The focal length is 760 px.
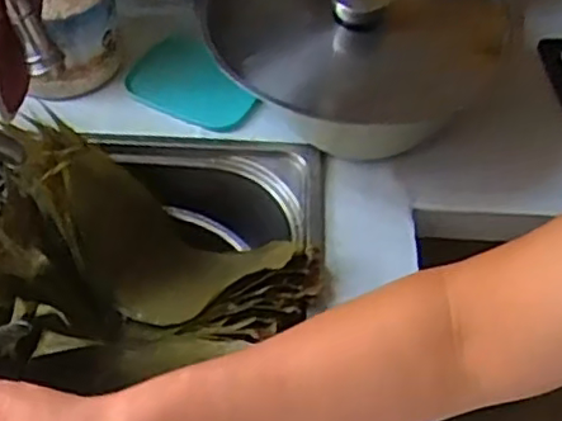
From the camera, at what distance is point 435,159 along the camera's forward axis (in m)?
0.807

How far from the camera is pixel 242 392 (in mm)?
425

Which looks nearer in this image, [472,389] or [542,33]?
[472,389]

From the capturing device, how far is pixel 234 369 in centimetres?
42.6

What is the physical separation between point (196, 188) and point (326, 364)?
43.5cm

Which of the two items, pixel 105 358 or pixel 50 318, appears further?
pixel 105 358

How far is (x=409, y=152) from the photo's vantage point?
79.6 cm

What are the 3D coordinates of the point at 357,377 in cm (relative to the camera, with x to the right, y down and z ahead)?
(4.3, 9.5, 42.9)

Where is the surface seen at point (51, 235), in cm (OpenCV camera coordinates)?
(-23.5, 2.5, 76.2)

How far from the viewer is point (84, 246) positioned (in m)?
0.727

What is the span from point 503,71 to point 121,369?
0.477 meters

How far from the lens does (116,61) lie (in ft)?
2.838

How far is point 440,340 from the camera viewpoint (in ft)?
1.379

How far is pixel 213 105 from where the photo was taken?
831 millimetres

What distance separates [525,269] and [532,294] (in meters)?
0.013

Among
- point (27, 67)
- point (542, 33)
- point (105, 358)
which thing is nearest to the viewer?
point (27, 67)

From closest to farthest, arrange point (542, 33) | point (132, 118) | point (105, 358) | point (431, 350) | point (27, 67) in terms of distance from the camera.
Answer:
point (431, 350)
point (27, 67)
point (105, 358)
point (132, 118)
point (542, 33)

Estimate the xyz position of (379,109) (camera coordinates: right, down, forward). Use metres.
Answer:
(0.088, -0.090, 0.692)

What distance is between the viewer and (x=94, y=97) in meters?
0.848

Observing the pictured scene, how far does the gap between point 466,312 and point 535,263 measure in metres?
0.048

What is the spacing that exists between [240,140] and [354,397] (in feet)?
1.425

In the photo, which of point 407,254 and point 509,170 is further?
point 509,170

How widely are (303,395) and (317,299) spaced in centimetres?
26.0
